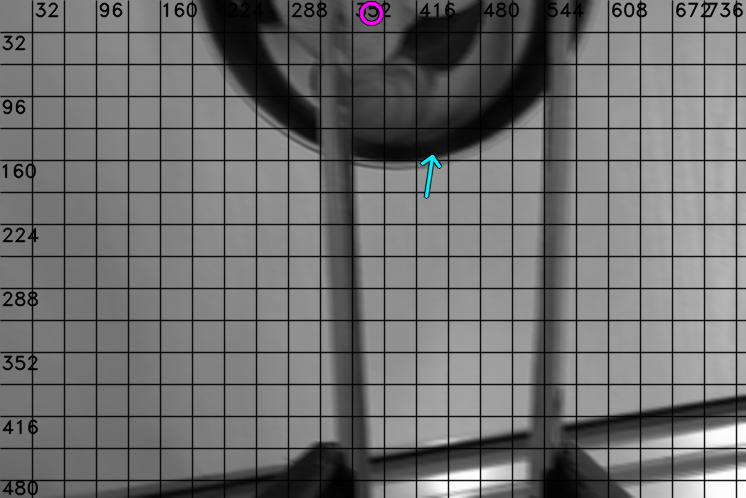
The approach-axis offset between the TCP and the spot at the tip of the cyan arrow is 5.9 inches.
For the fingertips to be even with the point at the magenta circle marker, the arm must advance 5.9 inches.
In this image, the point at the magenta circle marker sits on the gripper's left.
